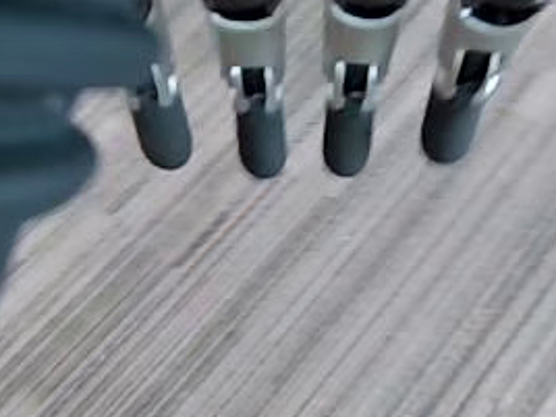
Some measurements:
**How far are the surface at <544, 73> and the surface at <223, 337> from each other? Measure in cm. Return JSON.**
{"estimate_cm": 49.1}

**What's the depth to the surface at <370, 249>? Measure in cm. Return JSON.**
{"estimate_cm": 69.9}

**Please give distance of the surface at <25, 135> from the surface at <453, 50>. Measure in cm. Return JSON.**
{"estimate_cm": 9.9}

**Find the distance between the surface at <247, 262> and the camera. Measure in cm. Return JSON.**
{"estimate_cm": 70.0}

